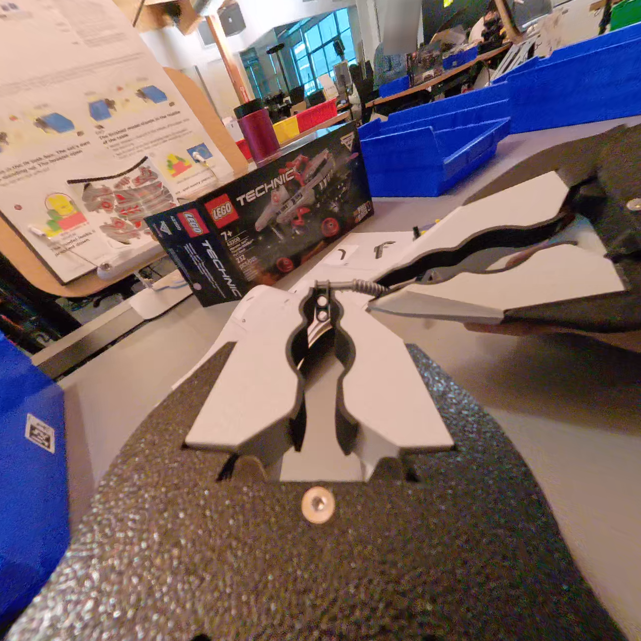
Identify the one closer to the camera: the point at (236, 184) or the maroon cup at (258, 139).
The point at (236, 184).
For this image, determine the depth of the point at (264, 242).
36.4cm.
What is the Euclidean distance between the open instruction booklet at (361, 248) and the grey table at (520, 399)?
27.6cm.
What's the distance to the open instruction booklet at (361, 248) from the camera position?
38.9cm.
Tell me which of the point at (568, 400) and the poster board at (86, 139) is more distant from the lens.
The poster board at (86, 139).
